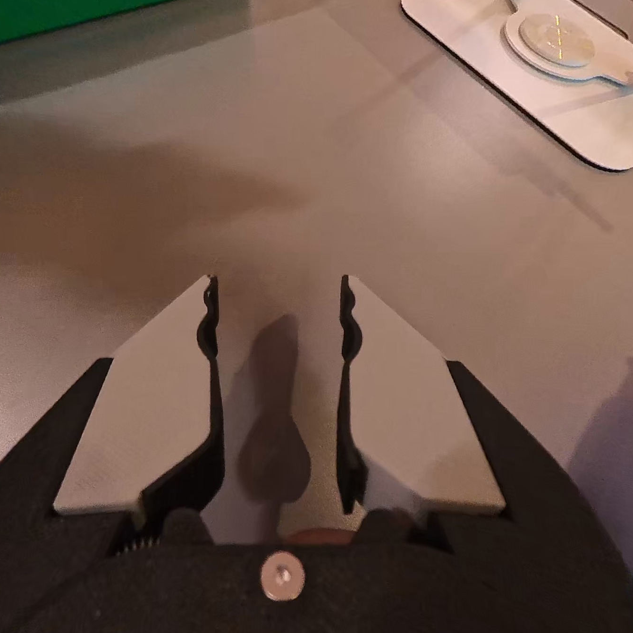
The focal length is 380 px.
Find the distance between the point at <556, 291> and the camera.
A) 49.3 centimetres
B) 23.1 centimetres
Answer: B
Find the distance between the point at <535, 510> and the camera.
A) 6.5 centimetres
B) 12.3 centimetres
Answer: A
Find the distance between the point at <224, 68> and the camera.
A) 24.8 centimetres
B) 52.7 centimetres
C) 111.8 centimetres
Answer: A
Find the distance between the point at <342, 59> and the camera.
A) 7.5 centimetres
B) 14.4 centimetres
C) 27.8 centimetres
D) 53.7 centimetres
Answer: C
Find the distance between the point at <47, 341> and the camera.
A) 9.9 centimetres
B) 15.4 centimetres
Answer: B
